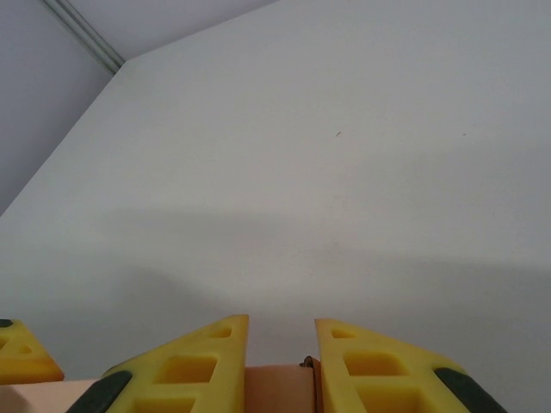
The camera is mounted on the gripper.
How much distance separates the camera from the box at (277, 389)? Tell me briefly.
Answer: Depth: 0.068 m.
Give me the depth of pixel (102, 224). Tell me briefly.
Answer: Its depth is about 0.380 m.
I want to know how far pixel (460, 92) is from the camera. Tell me briefly.
Answer: Around 0.241 m.
What's the distance to pixel (331, 72) from the camera position? Tell me briefly.
Answer: Pixel (331, 72) sits about 0.333 m away.
Measure the straight-line distance from pixel (284, 107) to pixel (331, 72). Tell me briefly.
Answer: 0.058 m or so.
I'm wondering how far the box at (277, 389) is from pixel (293, 186). Tell me briefly.
Answer: Around 0.207 m, point to point.
Pixel (284, 107): more than 0.6 m from the lens or not?
Answer: no
